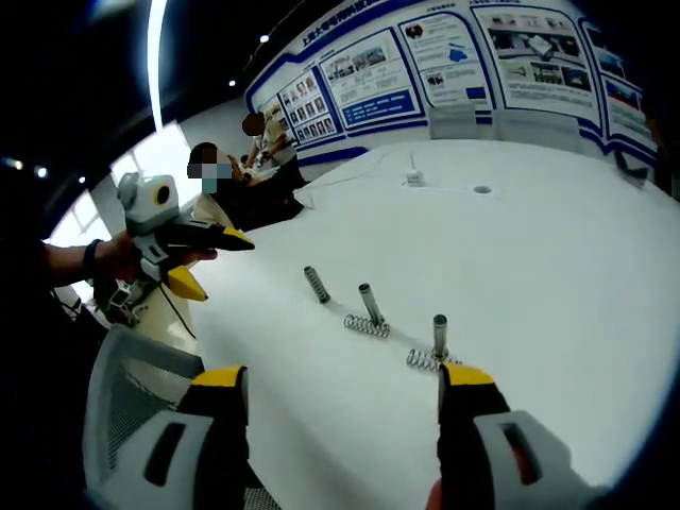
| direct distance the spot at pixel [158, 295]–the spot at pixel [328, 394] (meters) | 3.94 |
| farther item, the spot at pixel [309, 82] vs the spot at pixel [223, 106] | spot at pixel [223, 106] |
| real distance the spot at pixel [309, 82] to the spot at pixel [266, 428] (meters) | 3.44 |
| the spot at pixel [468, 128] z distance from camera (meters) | 1.39 |
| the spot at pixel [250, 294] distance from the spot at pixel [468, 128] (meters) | 1.96 |
